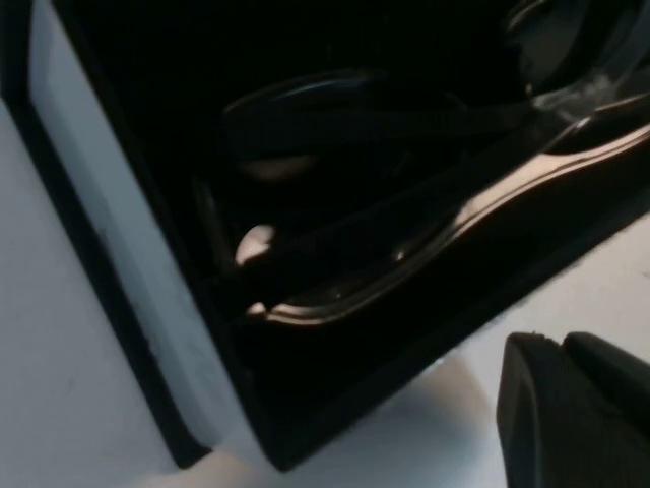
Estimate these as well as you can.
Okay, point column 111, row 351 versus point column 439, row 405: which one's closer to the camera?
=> point column 111, row 351
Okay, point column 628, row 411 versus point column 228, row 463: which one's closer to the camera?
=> point column 628, row 411
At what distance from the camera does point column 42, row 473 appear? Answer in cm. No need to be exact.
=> 12
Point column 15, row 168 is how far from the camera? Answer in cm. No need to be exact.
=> 13
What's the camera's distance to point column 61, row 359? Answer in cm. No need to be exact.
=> 13
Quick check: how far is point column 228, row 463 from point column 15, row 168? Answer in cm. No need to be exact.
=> 8
